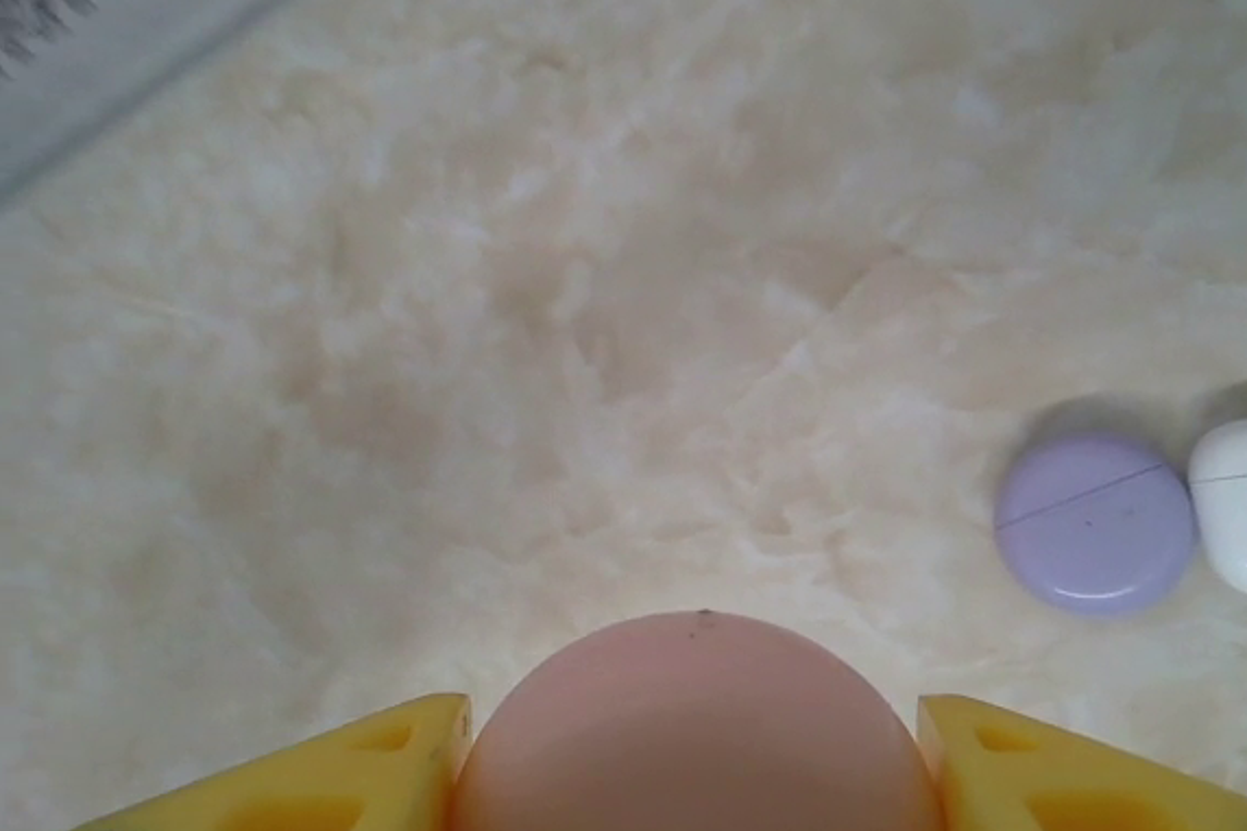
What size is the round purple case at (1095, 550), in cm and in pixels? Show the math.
Physical span: about 4.7 cm
Opposite edges: (1095, 435), (1095, 613)
Span in the image = 613 - 435 = 178 px
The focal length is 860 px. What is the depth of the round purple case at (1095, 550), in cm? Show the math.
Distance from the camera = focal length * physical span / span in the image = 860 * 4.7 / 178 = 22.7 cm
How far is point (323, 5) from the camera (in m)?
0.43
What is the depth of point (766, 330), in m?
0.30
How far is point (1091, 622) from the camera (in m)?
0.24
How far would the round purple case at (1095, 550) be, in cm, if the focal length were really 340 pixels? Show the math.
Distance from the camera = focal length * physical span / span in the image = 340 * 4.7 / 178 = 9.0 cm
